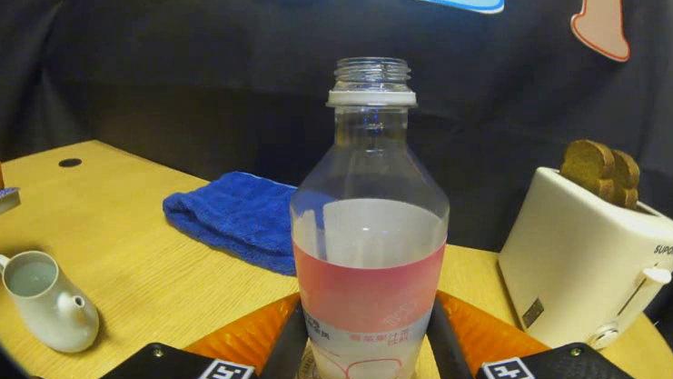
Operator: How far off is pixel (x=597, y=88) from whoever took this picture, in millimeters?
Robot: approx. 272 millimeters
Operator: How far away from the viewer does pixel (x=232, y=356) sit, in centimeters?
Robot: approx. 8.0 centimeters
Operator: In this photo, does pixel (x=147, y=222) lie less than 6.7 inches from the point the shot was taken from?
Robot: no
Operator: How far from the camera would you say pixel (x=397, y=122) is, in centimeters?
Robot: approx. 8.8 centimeters
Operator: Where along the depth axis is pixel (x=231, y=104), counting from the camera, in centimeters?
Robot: approx. 40.0 centimeters
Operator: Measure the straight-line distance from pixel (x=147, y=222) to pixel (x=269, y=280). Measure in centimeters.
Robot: approx. 19.4 centimeters
